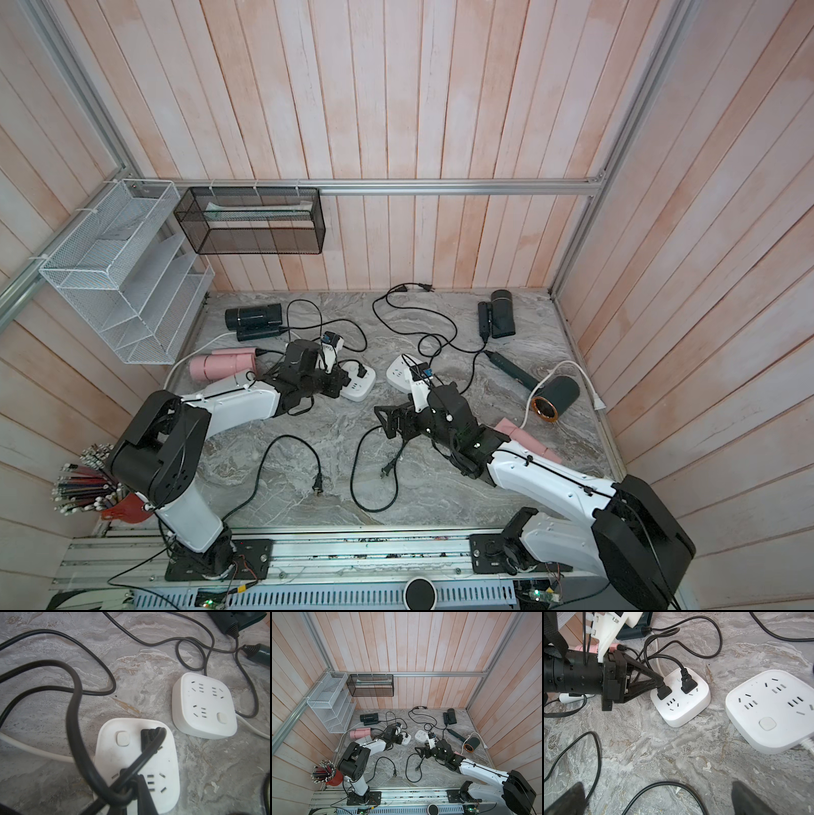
lateral move to align with the black plug near [663, 693] ... Right: 0.006 m.
L/R of the plugged power strip near [682, 710] w.r.t. gripper ... Right.
the black plug near [663, 693] z-depth ... 0.280 m.
